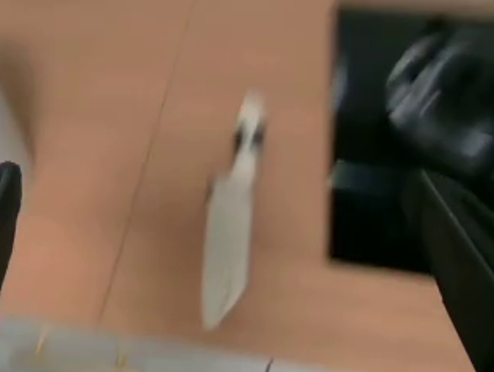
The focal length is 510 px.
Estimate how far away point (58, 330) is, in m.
0.44
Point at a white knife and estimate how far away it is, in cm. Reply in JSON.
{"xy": [232, 194], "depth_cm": 49.2}
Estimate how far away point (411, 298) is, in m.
0.44
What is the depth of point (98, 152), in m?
0.55
